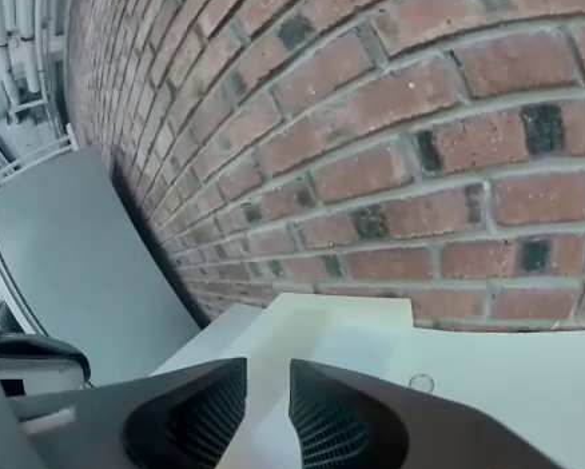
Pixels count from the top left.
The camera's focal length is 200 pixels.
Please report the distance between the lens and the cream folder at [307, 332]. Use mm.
I'd say 309 mm.
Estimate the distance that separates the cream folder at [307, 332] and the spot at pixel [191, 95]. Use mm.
It's about 453 mm.
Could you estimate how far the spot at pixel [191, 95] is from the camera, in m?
It's 0.296 m away.
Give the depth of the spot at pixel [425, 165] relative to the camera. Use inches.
Approximately 7.0 in.
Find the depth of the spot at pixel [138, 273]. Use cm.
Around 63.6 cm.
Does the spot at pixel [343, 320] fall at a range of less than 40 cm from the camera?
yep
